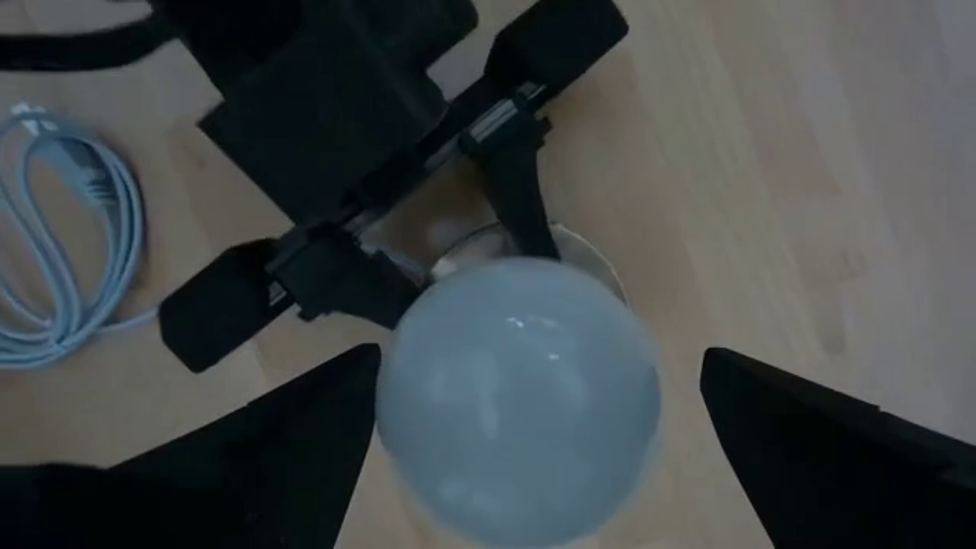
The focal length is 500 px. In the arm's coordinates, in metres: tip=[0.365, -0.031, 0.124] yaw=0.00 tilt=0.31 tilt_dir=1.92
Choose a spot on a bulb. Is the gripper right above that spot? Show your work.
Bulb: pixel (520, 391)
Spot straight below the gripper: (539, 361)
Offset right in the image ≈ -0.003 m
Offset up in the image ≈ -0.003 m
Image right, in the arm's axes = (cos(yaw), sin(yaw)) = (cos(0.00), sin(0.00)) = (1.000, 0.000)
Image up, in the arm's axes = (-sin(yaw), cos(yaw)) = (0.000, 1.000)
Move = offset right × image right + offset up × image up = -0.003 × (1.000, 0.000) + (-0.003) × (0.000, 1.000) = (-0.003, -0.003) m
New position = tip + move = (0.365, -0.031) + (-0.003, -0.003) = (0.362, -0.034) m
Length of the move = √((-0.003)² + (-0.003)²) = 0.004 m
Lined up (within 0.02 m)? 0.004 < 0.02, so yes
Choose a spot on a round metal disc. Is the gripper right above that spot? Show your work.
Round metal disc: pixel (485, 244)
Spot straight below the gripper: (539, 361)
Offset right in the image ≈ -0.028 m
Offset up in the image ≈ 0.024 m
Image right, in the arm's axes = (cos(yaw), sin(yaw)) = (cos(0.00), sin(0.00)) = (1.000, 0.000)
Image up, in the arm's axes = (-sin(yaw), cos(yaw)) = (0.000, 1.000)
Move = offset right × image right + offset up × image up = -0.028 × (1.000, 0.000) + 0.024 × (0.000, 1.000) = (-0.028, 0.024) m
New position = tip + move = (0.365, -0.031) + (-0.028, 0.024) = (0.337, -0.007) m
Length of the move = √((-0.028)² + 0.024²) = 0.037 m
Lined up (within 0.02 m)? 0.037 ≥ 0.02, so no
